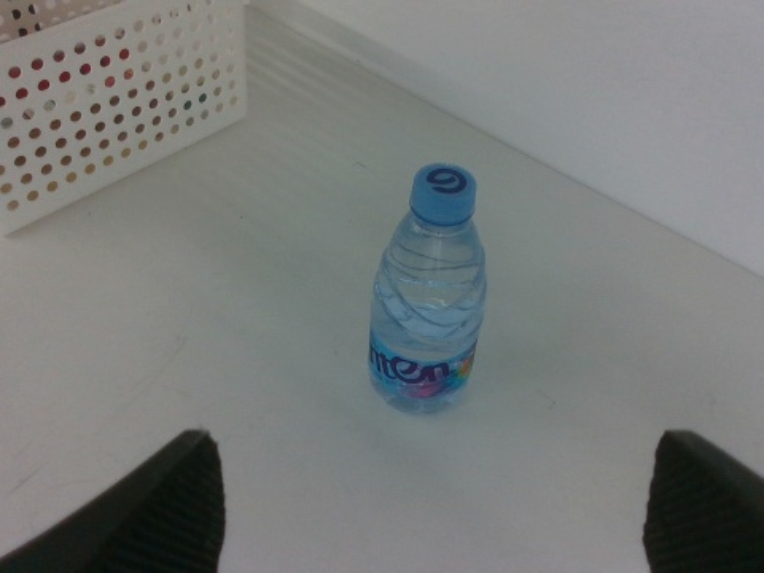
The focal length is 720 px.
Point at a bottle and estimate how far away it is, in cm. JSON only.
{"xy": [432, 287], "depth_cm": 36.1}
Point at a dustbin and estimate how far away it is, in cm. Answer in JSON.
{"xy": [69, 96], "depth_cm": 49.0}
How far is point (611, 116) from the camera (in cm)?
56.5
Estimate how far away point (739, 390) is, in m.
0.476
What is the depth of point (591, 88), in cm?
56.4
